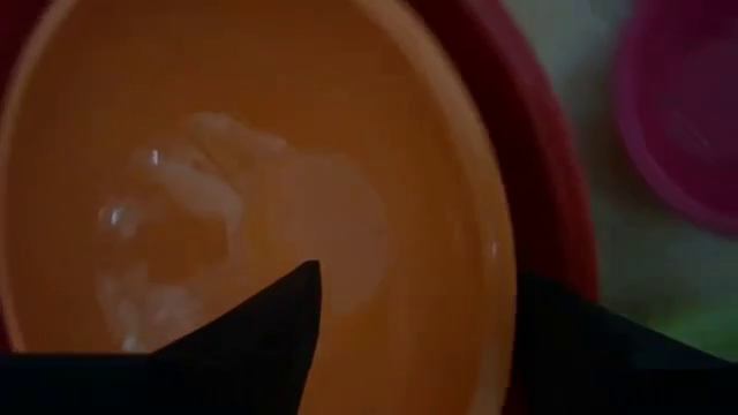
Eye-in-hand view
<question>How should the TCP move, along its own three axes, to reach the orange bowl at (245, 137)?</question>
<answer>Left 5.9 cm, up 3.1 cm, forward 4.9 cm</answer>
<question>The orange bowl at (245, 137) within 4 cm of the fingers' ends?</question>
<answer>No</answer>
